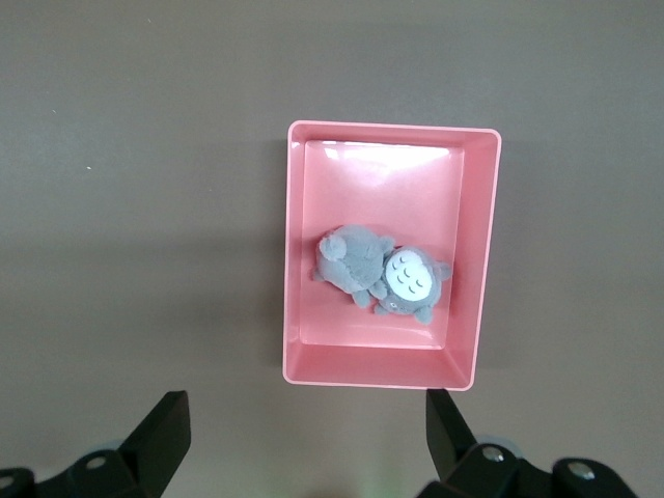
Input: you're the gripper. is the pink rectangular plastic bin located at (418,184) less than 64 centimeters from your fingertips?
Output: yes
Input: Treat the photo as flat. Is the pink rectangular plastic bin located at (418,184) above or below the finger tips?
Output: above
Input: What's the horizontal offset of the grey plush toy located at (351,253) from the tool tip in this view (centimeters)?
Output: right: 3.5
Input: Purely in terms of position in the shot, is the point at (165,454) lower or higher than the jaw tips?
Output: lower
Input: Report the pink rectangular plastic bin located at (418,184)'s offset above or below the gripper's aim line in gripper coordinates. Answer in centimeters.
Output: up: 10.5
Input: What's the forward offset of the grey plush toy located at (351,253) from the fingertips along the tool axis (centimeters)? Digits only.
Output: 34.4
